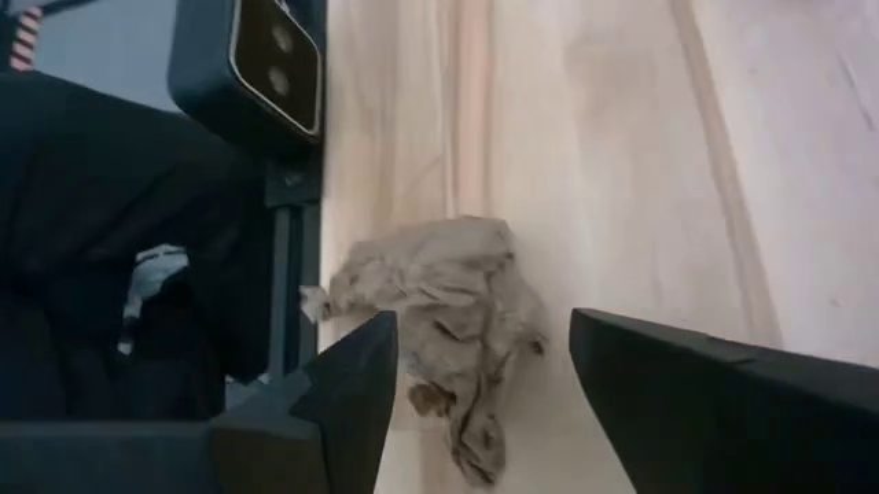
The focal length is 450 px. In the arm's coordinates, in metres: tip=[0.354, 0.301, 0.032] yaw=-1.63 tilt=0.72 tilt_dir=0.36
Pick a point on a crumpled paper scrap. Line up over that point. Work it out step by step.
Crumpled paper scrap: pixel (447, 323)
Going straight down, the gripper lands at: (494, 330)
Offset right in the image ≈ -0.012 m
Offset up in the image ≈ 0.002 m
Image right, in the arm's axes = (cos(yaw), sin(yaw)) = (cos(-1.63), sin(-1.63)) = (-0.059, -0.998)
Image up, in the arm's axes = (-sin(yaw), cos(yaw)) = (0.998, -0.059)
Move = offset right * image right + offset up * image up = -0.012 * (-0.059, -0.998) + 0.002 * (0.998, -0.059) = (0.003, 0.012) m
New position = tip + move = (0.354, 0.301) + (0.003, 0.012) = (0.357, 0.313) m
Length of the move = sqrt(0.003^2 + 0.012^2) = 0.012 m
Lined up to begin with (within 0.02 m)? 0.012 < 0.02, so yes
